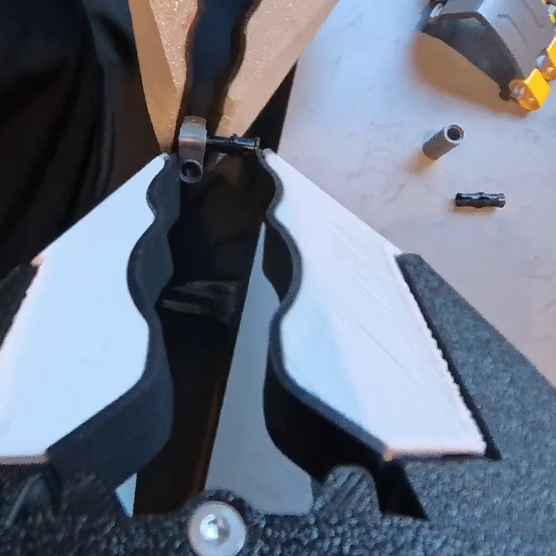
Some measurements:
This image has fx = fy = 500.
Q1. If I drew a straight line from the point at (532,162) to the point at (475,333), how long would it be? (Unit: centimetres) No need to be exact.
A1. 14 centimeters.

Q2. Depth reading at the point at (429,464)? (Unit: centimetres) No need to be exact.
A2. 7 centimeters.

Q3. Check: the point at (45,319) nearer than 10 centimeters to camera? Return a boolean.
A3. True

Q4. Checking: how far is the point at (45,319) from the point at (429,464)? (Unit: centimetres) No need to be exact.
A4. 6 centimeters.

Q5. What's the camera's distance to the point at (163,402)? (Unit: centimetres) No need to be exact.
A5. 7 centimeters.

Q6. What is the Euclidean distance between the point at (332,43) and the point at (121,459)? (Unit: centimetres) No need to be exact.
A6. 17 centimeters.

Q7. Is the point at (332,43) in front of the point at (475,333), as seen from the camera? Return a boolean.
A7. False

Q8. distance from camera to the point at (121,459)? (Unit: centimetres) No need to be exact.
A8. 7 centimeters.

